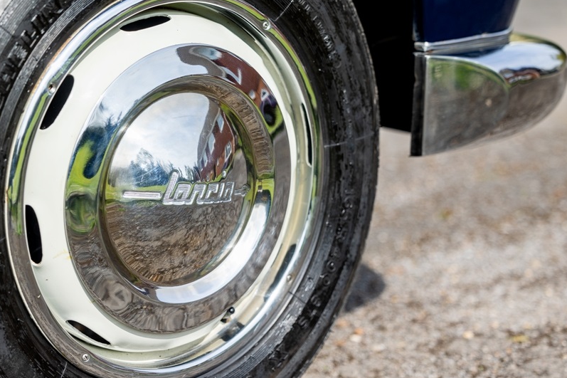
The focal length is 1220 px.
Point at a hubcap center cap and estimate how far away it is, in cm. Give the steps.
Position in the image: (176, 191)
Opposite edges: (156, 285), (196, 94)
Size in the image = sqrt((196 - 156)^2 + (285 - 94)^2) = 195 px
Real size ≈ 20.2 cm
Distance from the camera = focal length * real size / size in the image = 1220 * 20.2 / 195 = 126.4 cm
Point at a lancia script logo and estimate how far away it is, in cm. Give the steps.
Position in the image: (190, 191)
Opposite edges: (122, 194), (248, 189)
Size in the image = sqrt((248 - 122)^2 + (194 - 189)^2) = 126 px
Real size ≈ 13.3 cm
Distance from the camera = focal length * real size / size in the image = 1220 * 13.3 / 126 = 128.8 cm
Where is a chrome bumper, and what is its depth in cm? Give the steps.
Position in the image: (483, 88)
Opposite edges: (413, 114), (566, 59)
Size in the image = sqrt((566 - 413)^2 + (114 - 59)^2) = 163 px
Real size ≈ 20.4 cm
Distance from the camera = focal length * real size / size in the image = 1220 * 20.4 / 163 = 152.7 cm
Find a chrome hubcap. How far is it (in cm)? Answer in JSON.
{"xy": [163, 184], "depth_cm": 124.7}
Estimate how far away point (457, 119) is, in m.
1.520
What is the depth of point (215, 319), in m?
1.371
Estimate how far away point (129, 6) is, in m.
1.191
